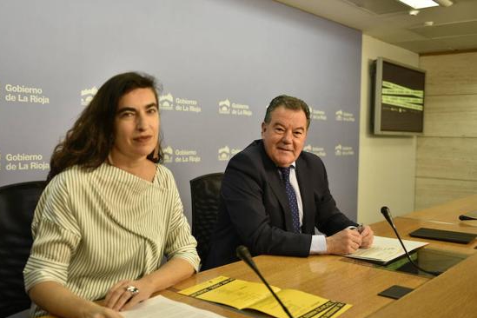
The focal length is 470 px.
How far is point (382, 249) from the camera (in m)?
1.873
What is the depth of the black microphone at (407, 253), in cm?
172.4
